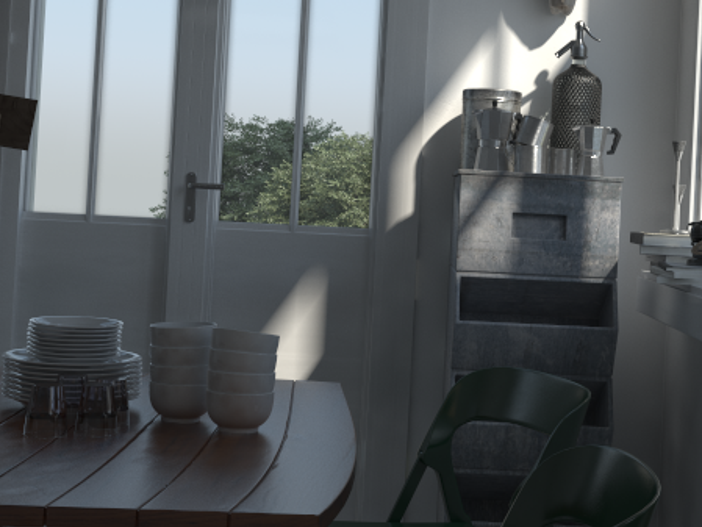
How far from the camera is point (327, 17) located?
494 centimetres

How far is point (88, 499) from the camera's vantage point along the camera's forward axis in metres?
2.22

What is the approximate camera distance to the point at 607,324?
431 cm

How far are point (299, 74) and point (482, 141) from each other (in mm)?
792

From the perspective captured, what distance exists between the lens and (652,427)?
16.1 ft

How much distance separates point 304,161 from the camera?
16.3 feet

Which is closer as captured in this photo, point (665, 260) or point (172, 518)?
point (172, 518)

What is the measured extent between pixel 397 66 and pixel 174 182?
2.90 feet

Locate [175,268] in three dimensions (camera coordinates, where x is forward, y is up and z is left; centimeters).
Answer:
(493, -1, 61)

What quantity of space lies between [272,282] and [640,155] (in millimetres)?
1383

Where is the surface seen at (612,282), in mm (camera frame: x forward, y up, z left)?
(4236, -58, -804)

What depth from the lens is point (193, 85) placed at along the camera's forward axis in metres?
4.89

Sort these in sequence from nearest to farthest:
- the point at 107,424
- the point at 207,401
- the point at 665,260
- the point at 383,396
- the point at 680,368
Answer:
the point at 207,401 < the point at 665,260 < the point at 680,368 < the point at 383,396 < the point at 107,424

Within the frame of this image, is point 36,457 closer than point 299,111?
Yes

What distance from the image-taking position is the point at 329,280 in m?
4.97

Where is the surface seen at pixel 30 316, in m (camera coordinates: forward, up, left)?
(5.01, -0.18, 1.12)

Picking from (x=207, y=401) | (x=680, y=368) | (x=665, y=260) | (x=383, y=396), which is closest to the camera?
(x=207, y=401)

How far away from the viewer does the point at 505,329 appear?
4188 mm

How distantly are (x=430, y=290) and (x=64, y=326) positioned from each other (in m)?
2.07

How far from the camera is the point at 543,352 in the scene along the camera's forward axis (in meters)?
4.22

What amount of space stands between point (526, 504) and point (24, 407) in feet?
3.81

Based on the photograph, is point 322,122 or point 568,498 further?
point 322,122

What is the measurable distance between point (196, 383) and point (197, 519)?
84 cm
